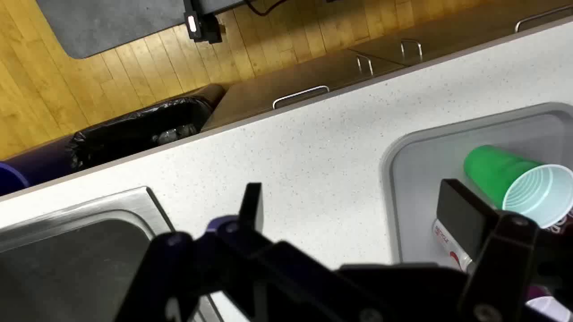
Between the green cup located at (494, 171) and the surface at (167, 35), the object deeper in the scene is the surface at (167, 35).
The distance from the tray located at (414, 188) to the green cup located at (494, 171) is 11.7 centimeters.
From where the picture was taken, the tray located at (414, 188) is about 52.0 centimeters away.
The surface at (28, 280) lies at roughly 68.9 centimeters from the camera.
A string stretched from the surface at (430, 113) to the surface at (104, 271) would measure 72.0 centimeters.
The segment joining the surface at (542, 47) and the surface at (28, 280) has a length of 101.7 centimeters.
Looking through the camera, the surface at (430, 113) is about 47.9 centimeters away.
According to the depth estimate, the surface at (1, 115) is 130.9 centimeters from the camera.
